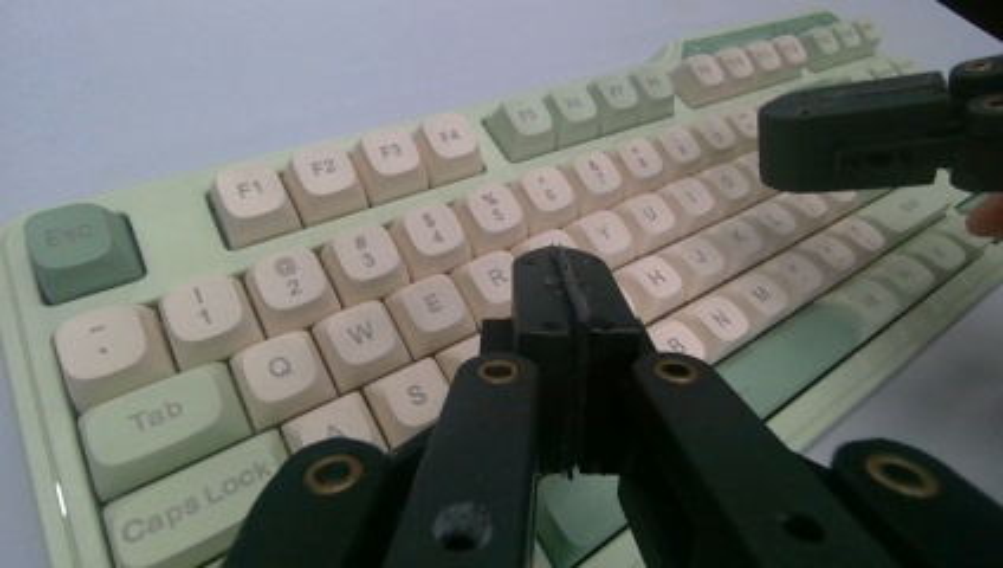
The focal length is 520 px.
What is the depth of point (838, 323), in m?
0.154
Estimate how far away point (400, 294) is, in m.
0.126
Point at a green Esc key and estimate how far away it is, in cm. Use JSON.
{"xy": [81, 242], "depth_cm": 11.0}
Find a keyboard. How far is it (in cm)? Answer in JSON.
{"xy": [244, 304], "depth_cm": 11.5}
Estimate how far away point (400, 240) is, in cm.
13.3
